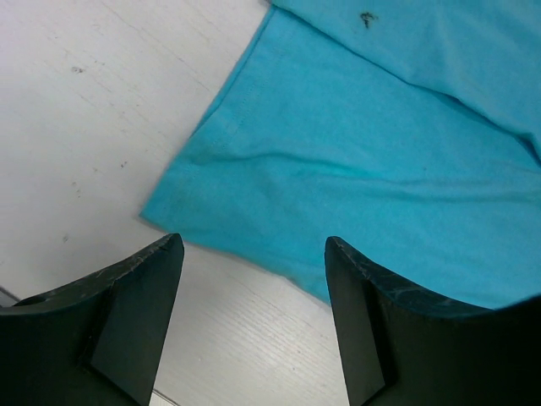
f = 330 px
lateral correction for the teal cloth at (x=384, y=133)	right
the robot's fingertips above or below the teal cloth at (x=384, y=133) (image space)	below
